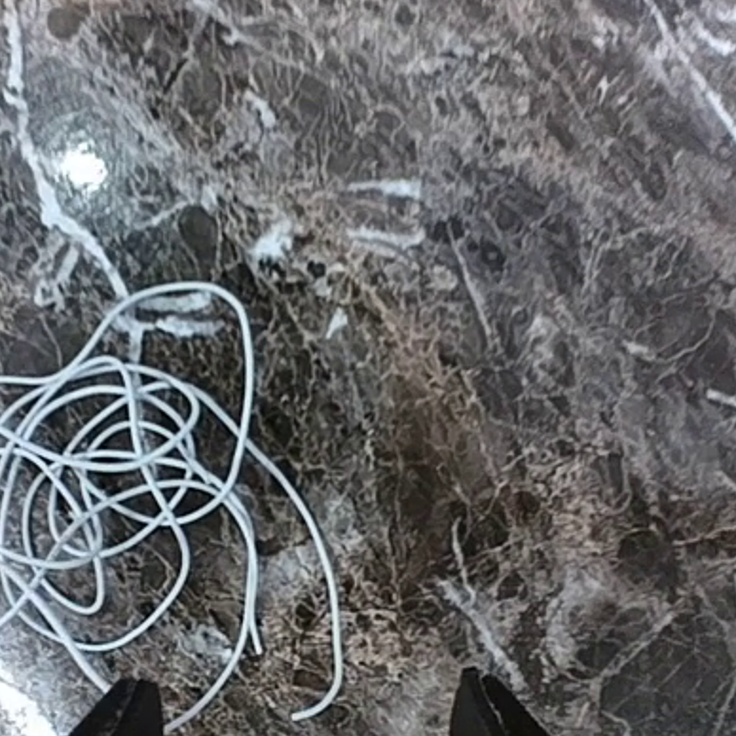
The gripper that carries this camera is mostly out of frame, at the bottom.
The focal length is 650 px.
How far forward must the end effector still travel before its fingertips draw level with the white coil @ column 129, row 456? Looking down the gripper's axis, the fingertips are behind the white coil @ column 129, row 456 by 0.092m.
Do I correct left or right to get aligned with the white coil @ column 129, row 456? From the hand's current position, the white coil @ column 129, row 456 is to the left.
